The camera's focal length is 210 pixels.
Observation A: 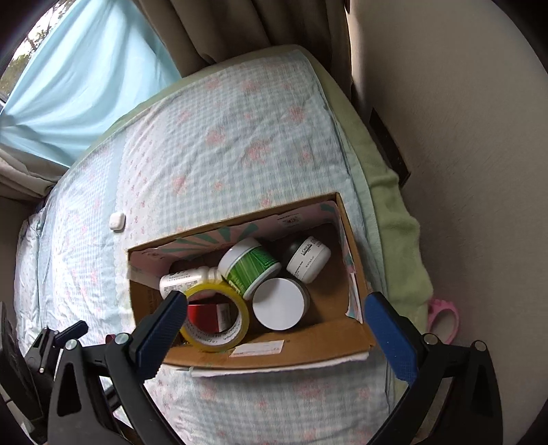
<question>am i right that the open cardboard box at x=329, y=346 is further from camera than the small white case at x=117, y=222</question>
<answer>No.</answer>
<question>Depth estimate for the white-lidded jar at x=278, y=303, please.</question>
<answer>25.0 centimetres.</answer>
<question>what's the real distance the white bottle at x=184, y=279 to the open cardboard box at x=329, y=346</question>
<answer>21.5 centimetres.</answer>
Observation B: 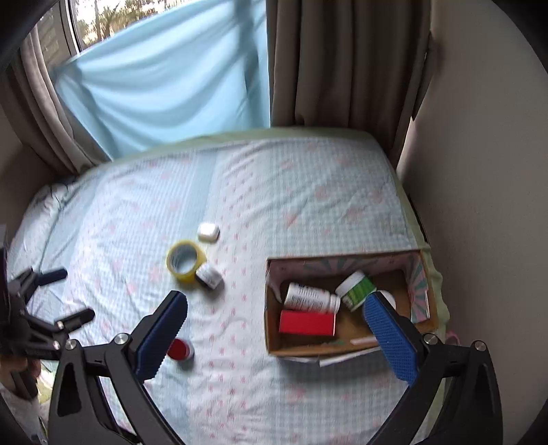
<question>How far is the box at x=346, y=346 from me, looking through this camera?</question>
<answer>29.1 centimetres.</answer>
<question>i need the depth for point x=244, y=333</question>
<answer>39.7 centimetres.</answer>
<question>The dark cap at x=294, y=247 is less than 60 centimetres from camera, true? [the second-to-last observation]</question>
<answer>Yes.</answer>
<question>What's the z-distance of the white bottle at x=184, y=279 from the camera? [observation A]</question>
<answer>28.2 centimetres.</answer>
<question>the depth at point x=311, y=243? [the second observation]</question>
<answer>47.9 centimetres.</answer>
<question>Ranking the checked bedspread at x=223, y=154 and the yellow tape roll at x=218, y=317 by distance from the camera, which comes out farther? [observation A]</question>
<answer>The checked bedspread.</answer>
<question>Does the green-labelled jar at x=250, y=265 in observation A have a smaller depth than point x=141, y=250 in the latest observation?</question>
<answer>Yes.</answer>
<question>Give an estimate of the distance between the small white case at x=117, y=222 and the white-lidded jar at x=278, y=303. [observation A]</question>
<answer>42.3 centimetres.</answer>
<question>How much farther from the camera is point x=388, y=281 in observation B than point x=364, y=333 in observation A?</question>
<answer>21.5 centimetres.</answer>
